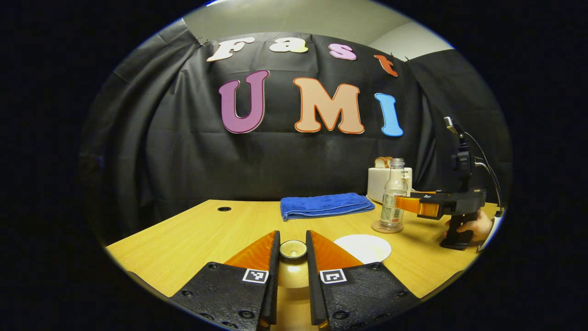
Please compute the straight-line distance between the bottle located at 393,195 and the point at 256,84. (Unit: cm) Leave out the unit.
68.0
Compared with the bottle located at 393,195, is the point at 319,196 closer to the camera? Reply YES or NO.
NO
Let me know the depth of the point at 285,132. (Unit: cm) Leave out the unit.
60.6
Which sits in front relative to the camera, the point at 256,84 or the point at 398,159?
point at 398,159
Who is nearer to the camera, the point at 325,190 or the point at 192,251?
point at 192,251
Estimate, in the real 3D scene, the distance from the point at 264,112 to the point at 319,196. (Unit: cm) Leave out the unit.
47.3
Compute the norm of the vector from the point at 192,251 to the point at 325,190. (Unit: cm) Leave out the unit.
56.4
